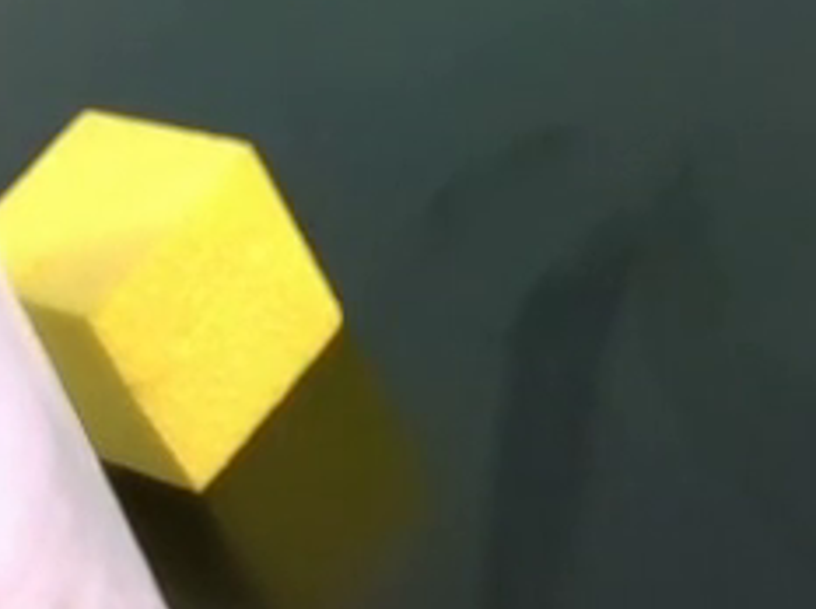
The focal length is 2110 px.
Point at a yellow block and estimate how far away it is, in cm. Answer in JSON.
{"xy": [162, 267], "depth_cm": 26.4}
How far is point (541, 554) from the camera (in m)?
0.24
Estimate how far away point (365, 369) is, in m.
0.28
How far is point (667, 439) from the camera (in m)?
0.25
